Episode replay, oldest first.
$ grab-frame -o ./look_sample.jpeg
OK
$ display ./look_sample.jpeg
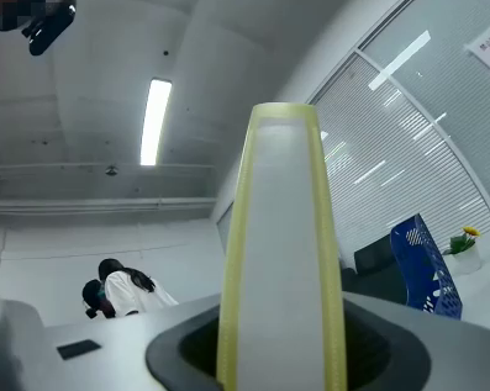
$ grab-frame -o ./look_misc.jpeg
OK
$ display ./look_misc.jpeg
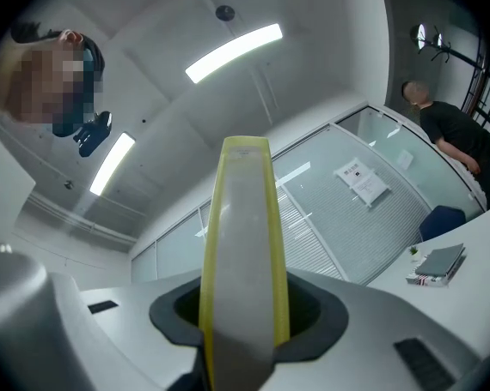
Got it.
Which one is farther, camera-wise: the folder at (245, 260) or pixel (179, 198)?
Pixel (179, 198)
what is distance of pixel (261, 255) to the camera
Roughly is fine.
3 in
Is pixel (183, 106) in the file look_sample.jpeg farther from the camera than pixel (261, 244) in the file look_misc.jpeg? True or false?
True
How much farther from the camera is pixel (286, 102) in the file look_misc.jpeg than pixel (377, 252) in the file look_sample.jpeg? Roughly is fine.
50 in
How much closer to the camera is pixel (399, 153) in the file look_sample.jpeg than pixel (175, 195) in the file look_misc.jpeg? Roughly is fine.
52 in
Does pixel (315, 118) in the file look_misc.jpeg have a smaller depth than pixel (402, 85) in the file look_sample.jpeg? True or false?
False
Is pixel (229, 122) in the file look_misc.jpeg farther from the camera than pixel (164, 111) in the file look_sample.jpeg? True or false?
True
